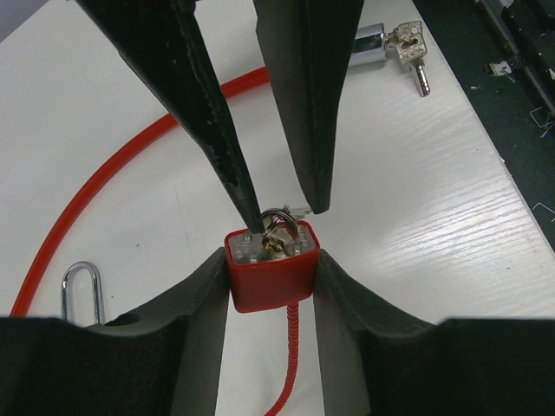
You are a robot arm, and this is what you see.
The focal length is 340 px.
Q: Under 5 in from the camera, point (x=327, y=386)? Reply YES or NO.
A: YES
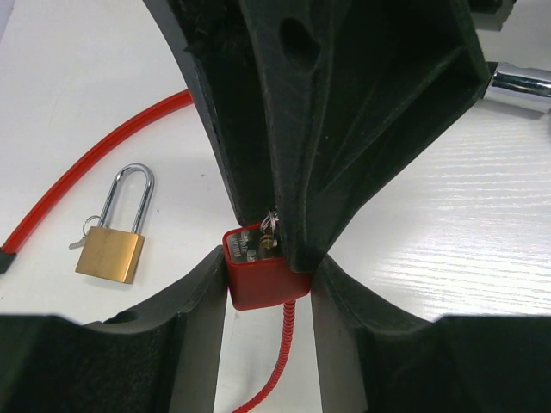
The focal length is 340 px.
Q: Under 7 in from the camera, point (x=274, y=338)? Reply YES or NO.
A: NO
